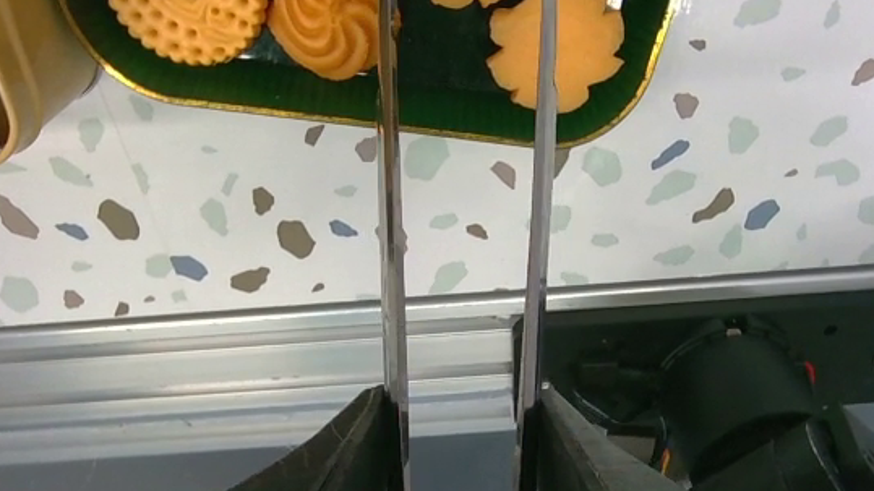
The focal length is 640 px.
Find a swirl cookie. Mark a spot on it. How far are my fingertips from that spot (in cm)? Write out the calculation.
Where the fingertips would meet: at (462, 406), depth ≈ 14.9 cm
Swirl cookie: at (323, 10), depth ≈ 19.4 cm
Forward = object depth - fingertip depth = 19.4 - 14.9 = 4.5 cm
Right of the fingertips ≈ -4.3 cm
Down from the fingertips ≈ -11.6 cm
Total distance = sqrt(forward^2 + right^2 + down^2) = sqrt(4.5^2 + (-4.3)^2 + (-11.6)^2) = 13.2 cm
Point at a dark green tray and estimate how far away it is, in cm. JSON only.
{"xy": [449, 93], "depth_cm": 22.5}
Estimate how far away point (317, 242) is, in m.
0.269
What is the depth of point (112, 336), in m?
0.294
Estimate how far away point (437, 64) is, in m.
0.221
